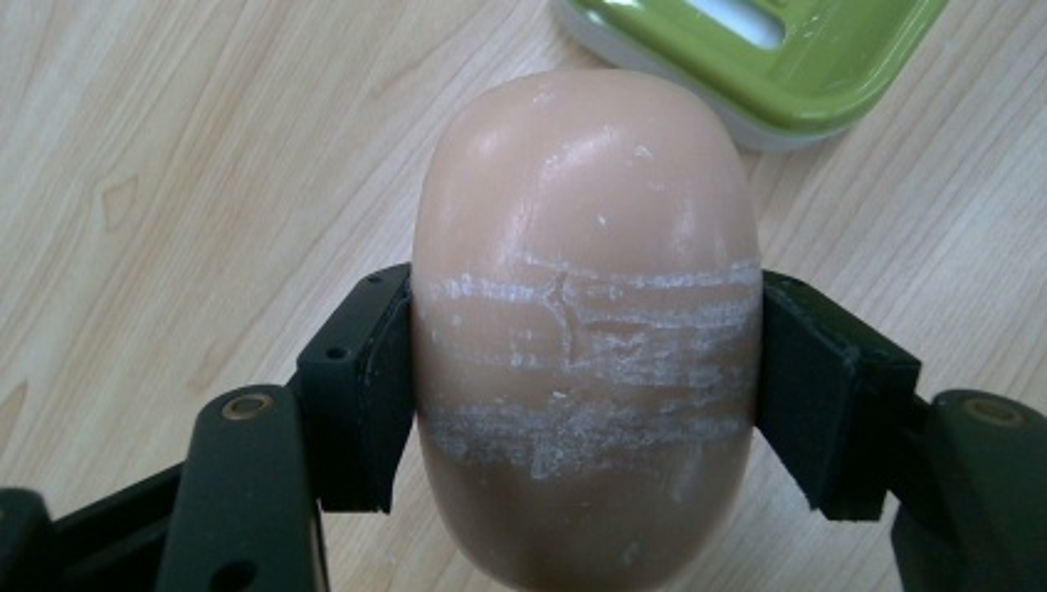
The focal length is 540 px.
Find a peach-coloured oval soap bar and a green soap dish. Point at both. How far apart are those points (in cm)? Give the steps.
Peach-coloured oval soap bar: at (586, 277), depth ≈ 6.9 cm
Green soap dish: at (791, 62), depth ≈ 15.4 cm
Gap across the image ≈ 9.5 cm
Depth gap = 15.4 - 6.9 = 8.5 cm
Straight-line distance = sqrt(gap across the image^2 + depth gap^2) = sqrt(9.5^2 + 8.5^2) = 12.7 cm
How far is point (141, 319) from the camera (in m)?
0.186
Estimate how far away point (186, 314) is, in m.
0.184
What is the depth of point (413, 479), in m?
0.179
